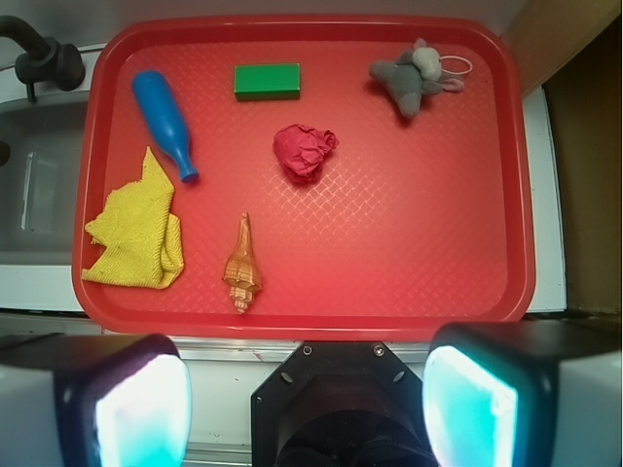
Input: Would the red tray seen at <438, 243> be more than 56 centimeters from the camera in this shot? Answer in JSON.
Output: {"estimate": false}
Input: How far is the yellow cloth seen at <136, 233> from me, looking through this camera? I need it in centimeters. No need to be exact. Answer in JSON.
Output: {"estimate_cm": 30}
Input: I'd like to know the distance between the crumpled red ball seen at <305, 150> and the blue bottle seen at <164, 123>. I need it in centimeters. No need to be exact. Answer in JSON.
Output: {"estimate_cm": 14}
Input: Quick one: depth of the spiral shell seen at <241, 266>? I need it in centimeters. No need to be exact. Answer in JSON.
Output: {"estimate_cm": 28}
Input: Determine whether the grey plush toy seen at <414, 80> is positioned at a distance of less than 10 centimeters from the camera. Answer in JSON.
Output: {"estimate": false}
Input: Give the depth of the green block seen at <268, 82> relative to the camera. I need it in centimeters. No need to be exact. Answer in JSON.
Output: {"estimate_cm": 31}
